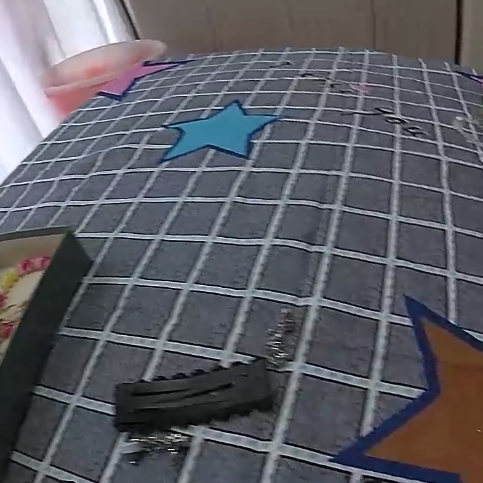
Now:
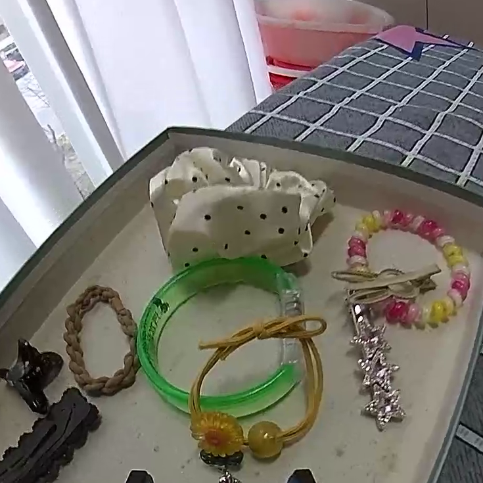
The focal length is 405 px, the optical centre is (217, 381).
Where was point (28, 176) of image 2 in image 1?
out of view
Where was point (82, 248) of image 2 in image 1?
out of view
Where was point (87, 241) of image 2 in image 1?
out of view
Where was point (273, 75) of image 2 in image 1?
hidden
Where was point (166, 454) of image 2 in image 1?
out of view
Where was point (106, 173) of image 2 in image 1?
out of view
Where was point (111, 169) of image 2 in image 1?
out of view
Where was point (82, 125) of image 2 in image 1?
out of view
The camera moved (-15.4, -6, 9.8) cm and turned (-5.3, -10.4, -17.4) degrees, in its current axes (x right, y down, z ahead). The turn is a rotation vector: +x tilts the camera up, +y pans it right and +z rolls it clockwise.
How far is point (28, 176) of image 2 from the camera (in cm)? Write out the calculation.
Same point in image 1: out of view, so can't triangulate
Estimated depth ≈ 49.5 cm
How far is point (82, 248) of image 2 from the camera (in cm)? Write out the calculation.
Same point in image 1: out of view, so can't triangulate
Estimated depth ≈ 21.9 cm
